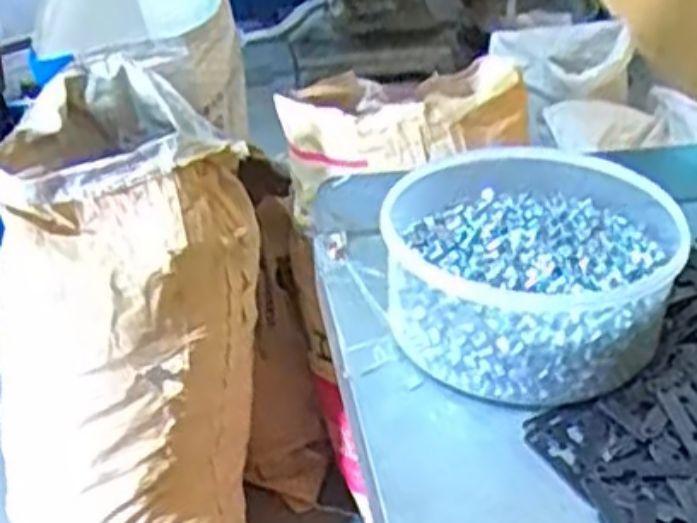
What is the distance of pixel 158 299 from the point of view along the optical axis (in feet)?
3.985

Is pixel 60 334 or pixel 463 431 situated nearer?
pixel 463 431

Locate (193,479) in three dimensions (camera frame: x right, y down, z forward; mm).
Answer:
(-202, 284, 1333)

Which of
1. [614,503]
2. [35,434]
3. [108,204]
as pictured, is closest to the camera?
[614,503]

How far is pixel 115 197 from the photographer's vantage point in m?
1.222

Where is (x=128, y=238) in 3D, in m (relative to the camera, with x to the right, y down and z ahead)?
(-0.264, -0.028, 1.244)

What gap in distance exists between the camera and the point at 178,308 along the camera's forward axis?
1.237m

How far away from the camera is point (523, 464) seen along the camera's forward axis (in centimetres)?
46.8

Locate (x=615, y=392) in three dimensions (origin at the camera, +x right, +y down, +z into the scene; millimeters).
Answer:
(130, 64, 502)

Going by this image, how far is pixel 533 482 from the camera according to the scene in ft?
1.502

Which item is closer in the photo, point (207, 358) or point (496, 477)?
point (496, 477)

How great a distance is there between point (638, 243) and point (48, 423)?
0.999 metres

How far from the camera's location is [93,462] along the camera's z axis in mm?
1279

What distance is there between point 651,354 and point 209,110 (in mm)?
1146

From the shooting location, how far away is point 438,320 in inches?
19.97

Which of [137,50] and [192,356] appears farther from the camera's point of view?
[137,50]

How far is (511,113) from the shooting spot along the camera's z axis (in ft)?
4.438

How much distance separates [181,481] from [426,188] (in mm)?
860

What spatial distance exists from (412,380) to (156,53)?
3.676 ft

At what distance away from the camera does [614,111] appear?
2.315 m

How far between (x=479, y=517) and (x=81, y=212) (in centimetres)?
88.8

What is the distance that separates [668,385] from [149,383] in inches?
33.01

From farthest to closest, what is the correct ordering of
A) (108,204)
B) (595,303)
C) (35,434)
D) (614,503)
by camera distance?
1. (35,434)
2. (108,204)
3. (595,303)
4. (614,503)
